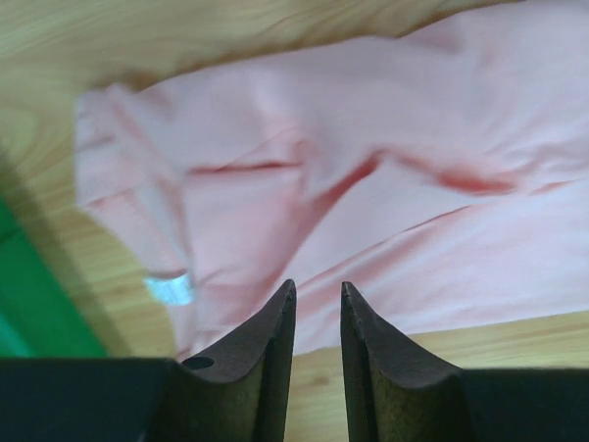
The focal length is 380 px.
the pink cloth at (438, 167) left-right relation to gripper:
Right.
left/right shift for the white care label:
Left by 10.3 centimetres.
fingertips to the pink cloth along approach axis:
8.8 centimetres.
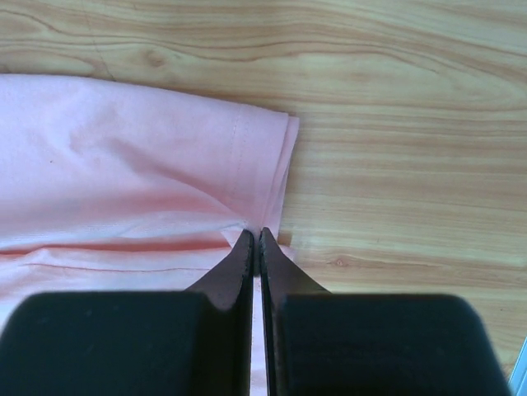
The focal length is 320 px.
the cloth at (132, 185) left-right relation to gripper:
Left.
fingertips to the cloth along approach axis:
3.7 centimetres.
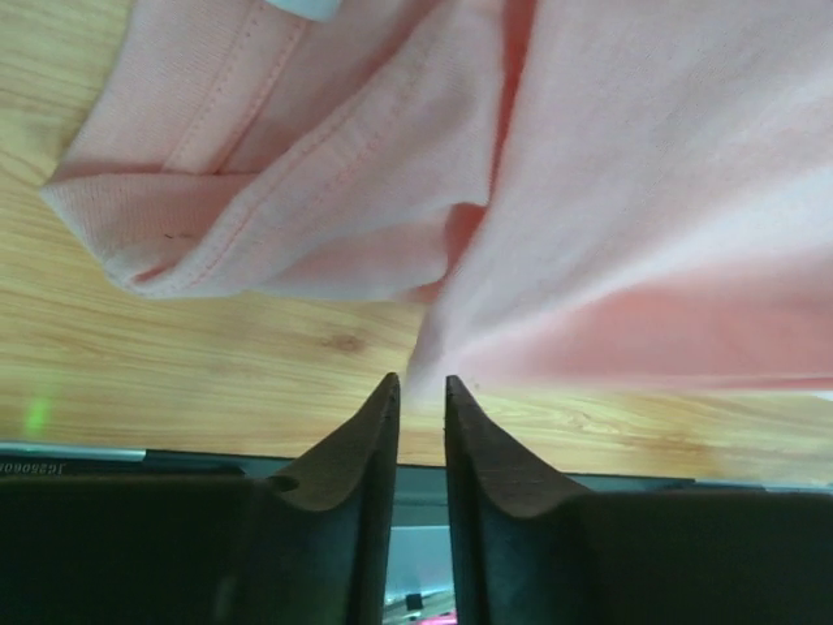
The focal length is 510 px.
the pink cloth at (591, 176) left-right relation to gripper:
Right.
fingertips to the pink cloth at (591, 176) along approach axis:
1.6 centimetres.
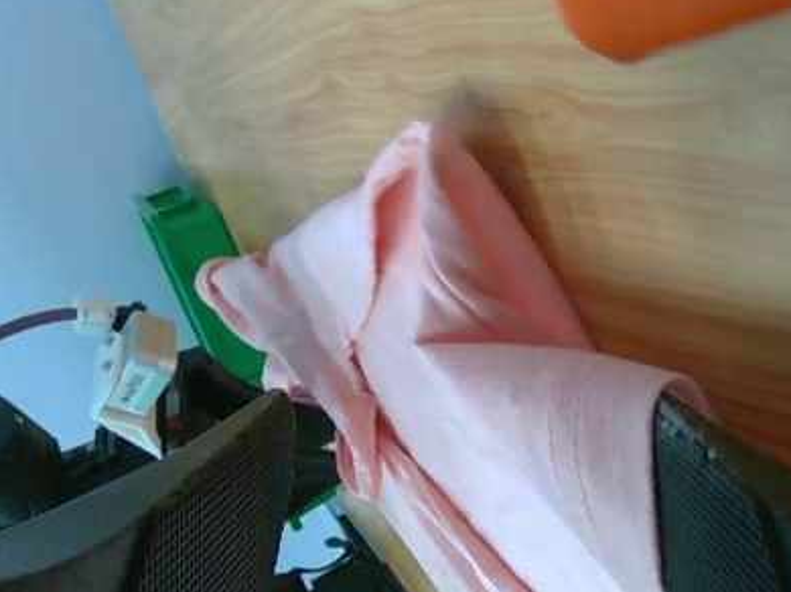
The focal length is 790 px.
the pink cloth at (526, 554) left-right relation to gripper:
Right.
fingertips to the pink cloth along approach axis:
4.7 centimetres.
